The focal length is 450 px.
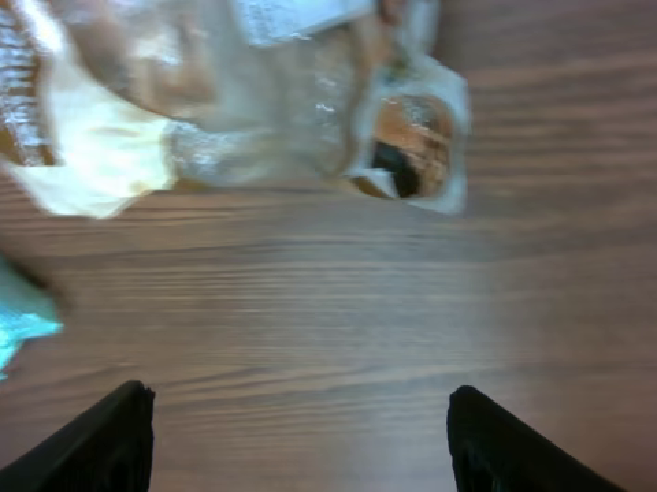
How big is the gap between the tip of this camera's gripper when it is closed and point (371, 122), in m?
0.108

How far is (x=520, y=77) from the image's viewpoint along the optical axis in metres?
0.176

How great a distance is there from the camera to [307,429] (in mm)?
308

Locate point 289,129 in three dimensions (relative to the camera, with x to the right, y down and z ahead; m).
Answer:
(-0.016, -0.047, 0.176)

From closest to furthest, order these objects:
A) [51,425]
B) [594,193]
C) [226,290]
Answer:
[594,193]
[226,290]
[51,425]

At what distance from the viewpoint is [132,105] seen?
167 mm

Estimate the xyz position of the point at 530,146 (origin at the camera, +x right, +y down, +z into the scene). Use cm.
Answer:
(8.5, -4.2, 19.0)

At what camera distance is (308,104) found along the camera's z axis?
6.69 inches

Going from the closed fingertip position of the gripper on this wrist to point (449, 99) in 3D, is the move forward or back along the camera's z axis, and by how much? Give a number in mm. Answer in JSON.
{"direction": "forward", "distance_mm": 64}

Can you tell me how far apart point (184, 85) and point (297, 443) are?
0.836 feet

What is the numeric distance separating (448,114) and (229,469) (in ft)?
1.032

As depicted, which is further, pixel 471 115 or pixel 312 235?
pixel 312 235

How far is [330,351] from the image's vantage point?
10.45 inches

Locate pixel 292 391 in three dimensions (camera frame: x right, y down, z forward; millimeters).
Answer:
(-24, 95, 288)

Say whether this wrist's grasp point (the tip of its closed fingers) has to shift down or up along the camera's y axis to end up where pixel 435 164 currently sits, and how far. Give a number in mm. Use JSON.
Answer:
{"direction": "up", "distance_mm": 65}

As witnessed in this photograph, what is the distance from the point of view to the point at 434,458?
0.308 meters

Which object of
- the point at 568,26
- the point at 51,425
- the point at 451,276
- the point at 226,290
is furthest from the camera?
the point at 51,425

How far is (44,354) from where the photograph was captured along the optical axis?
0.299m

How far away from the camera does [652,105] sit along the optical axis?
17.6 centimetres

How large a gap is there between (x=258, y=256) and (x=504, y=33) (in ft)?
0.492

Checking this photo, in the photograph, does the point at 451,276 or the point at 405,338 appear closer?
the point at 451,276

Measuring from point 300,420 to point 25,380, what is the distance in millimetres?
206

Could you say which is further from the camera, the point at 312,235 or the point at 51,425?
the point at 51,425

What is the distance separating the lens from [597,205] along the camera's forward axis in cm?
20.0

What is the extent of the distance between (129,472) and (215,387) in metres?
0.222

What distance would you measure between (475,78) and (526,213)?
0.220 feet

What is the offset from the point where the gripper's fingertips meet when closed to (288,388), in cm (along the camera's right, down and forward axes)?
(-2.2, 5.8, 19.3)
